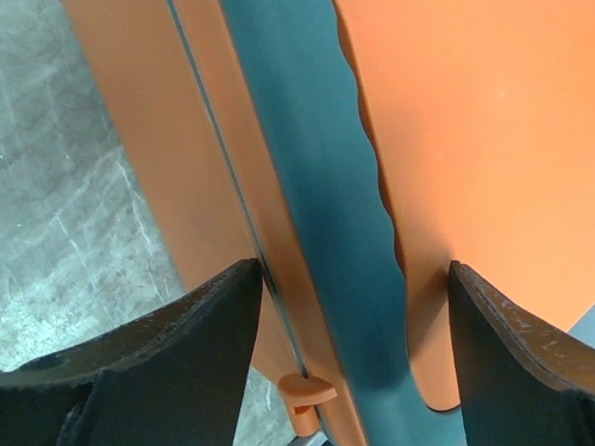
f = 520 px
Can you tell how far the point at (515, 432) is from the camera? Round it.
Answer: Approx. 3 inches
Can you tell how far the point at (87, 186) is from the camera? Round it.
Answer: Approx. 10 inches
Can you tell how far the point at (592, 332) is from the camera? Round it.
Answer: Approx. 20 inches
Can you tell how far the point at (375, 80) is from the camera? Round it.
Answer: Approx. 5 inches
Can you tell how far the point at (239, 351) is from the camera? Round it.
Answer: Approx. 5 inches
